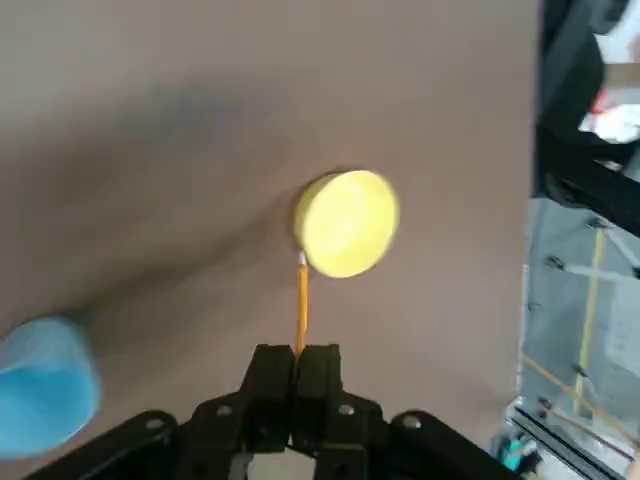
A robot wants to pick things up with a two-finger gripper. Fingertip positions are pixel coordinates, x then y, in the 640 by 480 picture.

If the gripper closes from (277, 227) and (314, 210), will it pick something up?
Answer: Yes

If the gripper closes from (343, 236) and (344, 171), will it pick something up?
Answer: No

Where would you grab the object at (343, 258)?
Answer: [[330, 156], [333, 225]]

